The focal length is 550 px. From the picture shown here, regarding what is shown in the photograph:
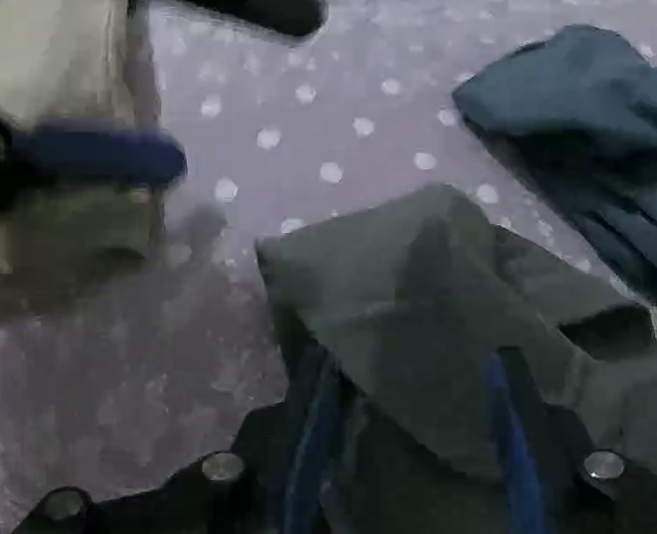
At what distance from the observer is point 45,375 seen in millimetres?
172

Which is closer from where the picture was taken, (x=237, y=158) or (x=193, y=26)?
(x=237, y=158)

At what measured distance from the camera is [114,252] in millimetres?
186

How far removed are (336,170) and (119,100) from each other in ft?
0.305

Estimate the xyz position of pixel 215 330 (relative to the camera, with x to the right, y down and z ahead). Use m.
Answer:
(-0.038, 0.022, 0.181)

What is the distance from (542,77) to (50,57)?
0.727 feet

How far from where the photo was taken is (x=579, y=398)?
0.145m

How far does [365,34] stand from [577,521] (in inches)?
9.94

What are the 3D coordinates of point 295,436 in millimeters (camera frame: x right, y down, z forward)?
(-6, 28, 88)

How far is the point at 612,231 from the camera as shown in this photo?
0.204m

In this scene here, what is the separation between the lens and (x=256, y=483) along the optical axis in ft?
0.258

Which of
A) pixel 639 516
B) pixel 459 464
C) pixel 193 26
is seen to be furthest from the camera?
pixel 193 26

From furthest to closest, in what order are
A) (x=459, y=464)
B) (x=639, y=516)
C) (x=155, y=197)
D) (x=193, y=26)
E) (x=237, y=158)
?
1. (x=193, y=26)
2. (x=237, y=158)
3. (x=155, y=197)
4. (x=459, y=464)
5. (x=639, y=516)

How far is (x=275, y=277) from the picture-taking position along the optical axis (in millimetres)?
171

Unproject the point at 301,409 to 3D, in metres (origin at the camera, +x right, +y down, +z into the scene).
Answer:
(-0.005, 0.025, 0.095)

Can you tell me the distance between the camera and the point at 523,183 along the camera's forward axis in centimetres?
22.8

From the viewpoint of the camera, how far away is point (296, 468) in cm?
8.1

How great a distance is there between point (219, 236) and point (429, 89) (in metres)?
0.126

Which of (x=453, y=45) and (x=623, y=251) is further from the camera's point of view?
(x=453, y=45)

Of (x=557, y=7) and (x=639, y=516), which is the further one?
(x=557, y=7)

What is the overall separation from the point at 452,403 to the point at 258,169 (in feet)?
0.400

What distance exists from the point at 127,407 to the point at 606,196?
0.655 feet

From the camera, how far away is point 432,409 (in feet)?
0.477
